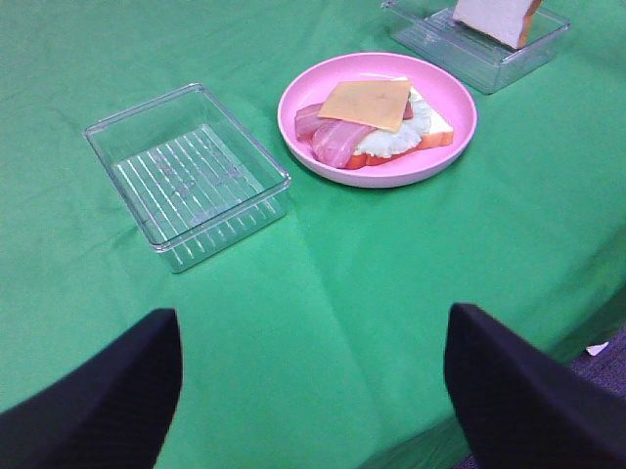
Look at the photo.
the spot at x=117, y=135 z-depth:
51.0 centimeters
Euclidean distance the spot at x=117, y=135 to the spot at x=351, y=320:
31.4 centimeters
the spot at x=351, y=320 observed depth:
39.1 centimeters
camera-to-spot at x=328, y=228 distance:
45.4 centimeters
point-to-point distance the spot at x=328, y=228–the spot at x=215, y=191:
12.4 centimeters
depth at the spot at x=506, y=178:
48.6 centimeters
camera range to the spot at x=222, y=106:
50.6 centimeters
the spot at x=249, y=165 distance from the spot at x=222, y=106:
6.8 centimeters
